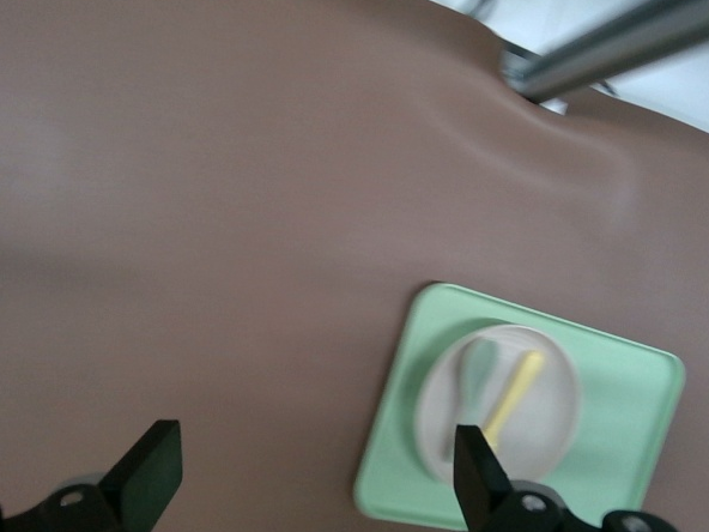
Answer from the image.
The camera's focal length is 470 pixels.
(1) The spot at 690,173: how much farther than the spot at 420,180?
A: 18.8 cm
B: 40.6 cm
C: 8.7 cm
D: 87.8 cm
Solution: C
(2) what is distance of the plate seen at 552,401 to the camera
A: 15.5 cm
B: 28.8 cm
C: 53.5 cm
Solution: C
(3) farther from camera: the spot at 97,88 than the spot at 490,292?
A: Yes
B: No
Solution: B
(4) Please tell me the depth of the spot at 673,29 as seen from the camera.
A: 19.3 cm
B: 32.3 cm
Solution: B
(5) Is the spot at 250,47 farther from the camera than the spot at 685,40?
A: Yes
B: No
Solution: A
(6) distance the spot at 690,173 and the plate seen at 552,401
A: 4.5 cm
B: 16.9 cm
C: 32.6 cm
D: 8.8 cm
Solution: C
